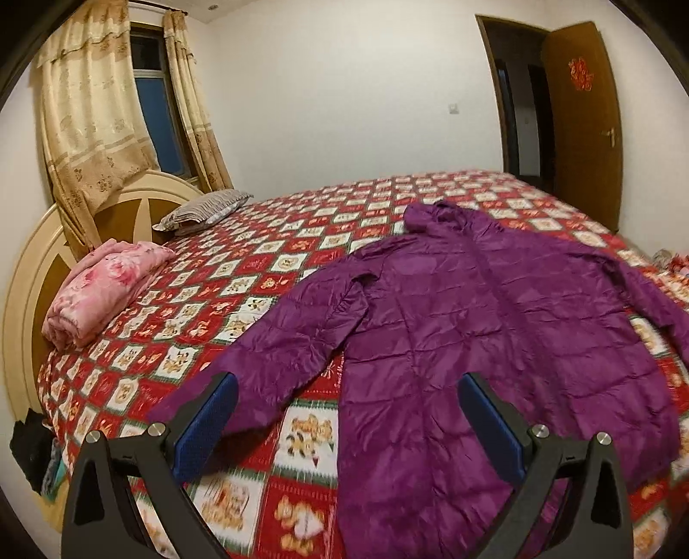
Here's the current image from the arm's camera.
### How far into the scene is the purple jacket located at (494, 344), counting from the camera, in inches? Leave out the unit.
10.6

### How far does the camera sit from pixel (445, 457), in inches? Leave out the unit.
7.3

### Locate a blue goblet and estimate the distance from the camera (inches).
blue goblet not visible

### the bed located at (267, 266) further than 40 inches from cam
no

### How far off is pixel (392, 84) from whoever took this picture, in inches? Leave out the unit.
65.7

